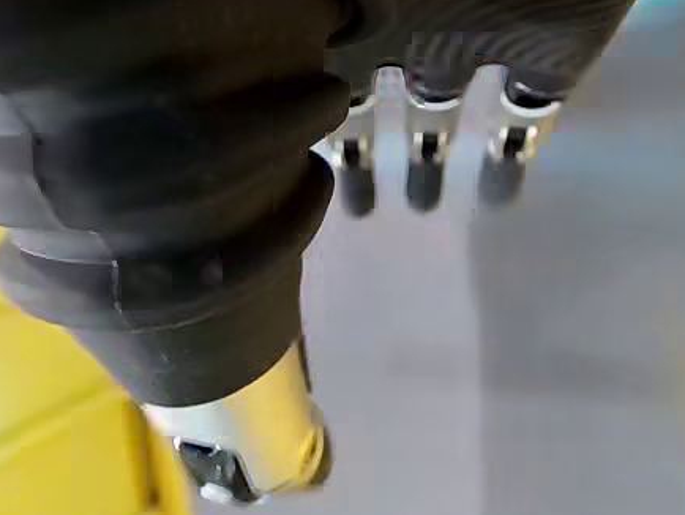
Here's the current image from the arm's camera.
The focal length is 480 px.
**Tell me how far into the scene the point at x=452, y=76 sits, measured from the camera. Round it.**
Close to 12 cm.

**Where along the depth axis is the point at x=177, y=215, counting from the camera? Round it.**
The point at x=177, y=215 sits about 6 cm away.

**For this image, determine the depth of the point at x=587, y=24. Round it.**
The camera is 9 cm from the point at x=587, y=24.

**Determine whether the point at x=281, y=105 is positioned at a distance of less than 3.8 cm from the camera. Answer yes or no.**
No.

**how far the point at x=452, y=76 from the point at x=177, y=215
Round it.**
approx 9 cm

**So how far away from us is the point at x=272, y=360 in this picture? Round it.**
Roughly 8 cm.

